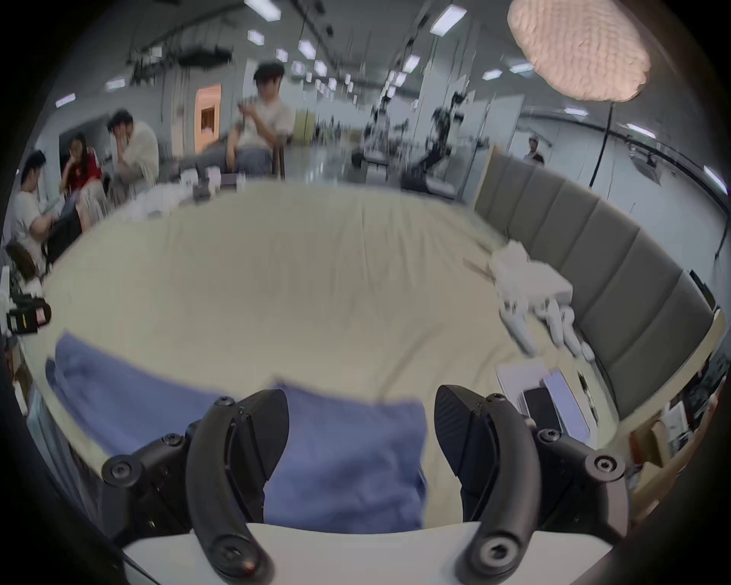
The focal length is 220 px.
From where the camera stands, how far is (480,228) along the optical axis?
799mm

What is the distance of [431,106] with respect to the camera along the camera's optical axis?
3.93 metres

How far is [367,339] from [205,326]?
0.26 m

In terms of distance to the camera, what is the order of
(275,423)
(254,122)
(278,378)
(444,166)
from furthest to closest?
(444,166) → (254,122) → (278,378) → (275,423)

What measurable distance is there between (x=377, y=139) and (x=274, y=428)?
4451 mm

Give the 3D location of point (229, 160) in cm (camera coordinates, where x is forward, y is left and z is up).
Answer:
(105.7, 89.0, 86.9)

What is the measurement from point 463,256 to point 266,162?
124.8 cm

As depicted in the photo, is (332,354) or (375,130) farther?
(375,130)

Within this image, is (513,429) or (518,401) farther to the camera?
(518,401)

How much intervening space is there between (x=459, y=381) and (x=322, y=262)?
1.124 feet

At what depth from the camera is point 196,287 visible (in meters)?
0.33

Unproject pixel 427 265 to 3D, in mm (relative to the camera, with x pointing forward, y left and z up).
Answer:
(511, -150, 67)

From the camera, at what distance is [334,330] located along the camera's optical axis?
32.6cm

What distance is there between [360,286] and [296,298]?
12.3 centimetres

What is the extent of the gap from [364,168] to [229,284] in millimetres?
3891

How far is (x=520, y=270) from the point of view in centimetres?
50.2

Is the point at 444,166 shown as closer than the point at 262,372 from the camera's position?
No

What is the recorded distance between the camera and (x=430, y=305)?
40.7 centimetres

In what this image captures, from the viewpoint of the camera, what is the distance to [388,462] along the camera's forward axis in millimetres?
193

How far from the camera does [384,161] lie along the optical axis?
345.3 cm

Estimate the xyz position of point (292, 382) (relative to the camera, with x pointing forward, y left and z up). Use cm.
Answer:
(25.4, 9.5, -11.5)

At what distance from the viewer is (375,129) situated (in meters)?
3.17

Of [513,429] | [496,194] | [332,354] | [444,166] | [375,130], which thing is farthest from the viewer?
[444,166]
